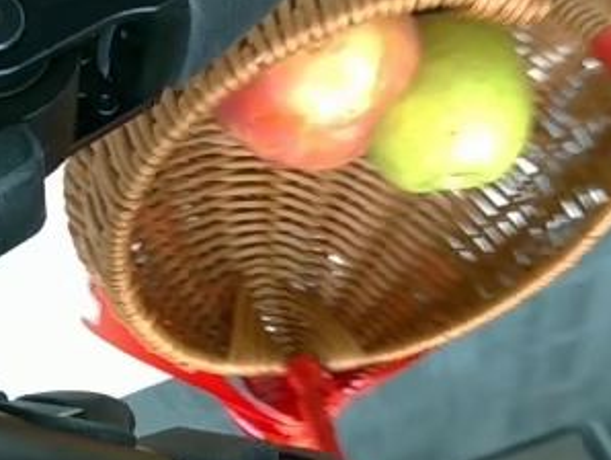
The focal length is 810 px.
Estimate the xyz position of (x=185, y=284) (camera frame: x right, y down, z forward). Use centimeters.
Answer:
(-4.7, 2.1, 31.4)

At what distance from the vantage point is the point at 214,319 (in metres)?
0.325

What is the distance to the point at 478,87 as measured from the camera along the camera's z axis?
0.271m

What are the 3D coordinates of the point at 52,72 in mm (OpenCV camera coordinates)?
(-26, -16, 81)

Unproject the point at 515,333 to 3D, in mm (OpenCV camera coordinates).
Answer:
(517, 260, 2101)

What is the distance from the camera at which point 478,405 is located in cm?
244.0

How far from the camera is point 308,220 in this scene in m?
0.345

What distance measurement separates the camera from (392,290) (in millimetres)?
358

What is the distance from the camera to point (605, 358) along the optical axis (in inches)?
97.10

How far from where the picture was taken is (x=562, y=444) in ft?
9.738

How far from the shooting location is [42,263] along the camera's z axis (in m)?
0.358

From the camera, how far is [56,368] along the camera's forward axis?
1.411 ft
